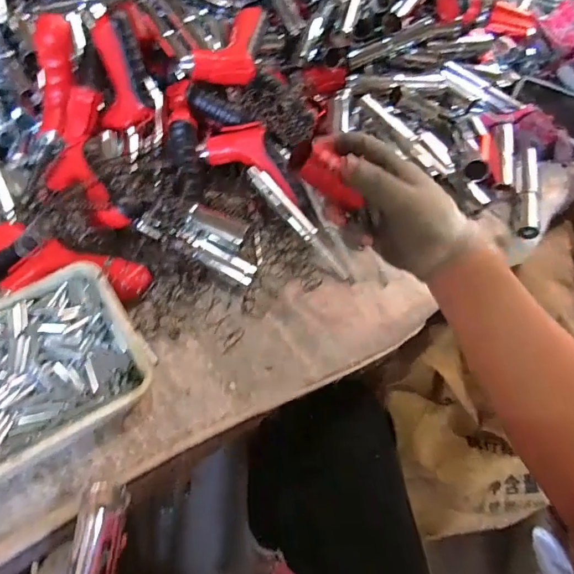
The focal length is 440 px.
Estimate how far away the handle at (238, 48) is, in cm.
52.3
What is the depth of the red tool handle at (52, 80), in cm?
48.7
